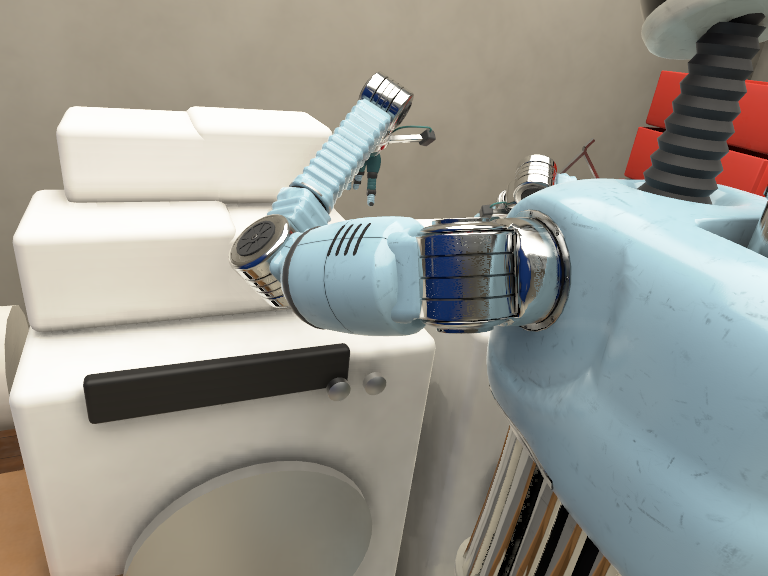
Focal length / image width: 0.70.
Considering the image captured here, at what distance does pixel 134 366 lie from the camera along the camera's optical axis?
2.469ft

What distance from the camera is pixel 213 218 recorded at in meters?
0.855

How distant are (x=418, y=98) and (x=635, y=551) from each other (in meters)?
1.981

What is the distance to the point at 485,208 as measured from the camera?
0.886 m

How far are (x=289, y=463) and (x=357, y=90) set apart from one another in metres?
1.565

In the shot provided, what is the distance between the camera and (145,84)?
177.3cm

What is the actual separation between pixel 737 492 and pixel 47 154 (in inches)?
78.97

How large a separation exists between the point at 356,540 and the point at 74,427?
0.537 meters

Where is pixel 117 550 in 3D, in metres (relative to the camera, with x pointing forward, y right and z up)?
(0.842, -0.415, -0.409)

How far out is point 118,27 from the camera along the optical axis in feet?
5.501

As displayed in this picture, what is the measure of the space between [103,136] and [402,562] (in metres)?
1.161

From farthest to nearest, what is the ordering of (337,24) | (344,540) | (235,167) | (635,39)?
(635,39), (337,24), (344,540), (235,167)

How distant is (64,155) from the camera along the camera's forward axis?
0.816 metres

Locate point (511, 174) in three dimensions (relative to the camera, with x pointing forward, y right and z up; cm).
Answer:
(249.5, 58.8, 52.4)

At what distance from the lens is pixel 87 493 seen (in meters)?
0.776

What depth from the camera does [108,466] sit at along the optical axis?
30.28 inches

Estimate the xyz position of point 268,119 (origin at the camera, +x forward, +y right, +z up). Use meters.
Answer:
(0.963, -0.206, 0.300)

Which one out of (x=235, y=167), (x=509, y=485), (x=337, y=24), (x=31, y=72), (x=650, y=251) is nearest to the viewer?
(x=650, y=251)

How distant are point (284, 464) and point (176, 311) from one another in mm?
298

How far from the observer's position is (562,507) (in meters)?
0.568

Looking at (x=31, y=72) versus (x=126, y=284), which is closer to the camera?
(x=126, y=284)

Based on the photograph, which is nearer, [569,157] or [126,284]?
[126,284]

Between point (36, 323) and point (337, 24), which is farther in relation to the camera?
point (337, 24)
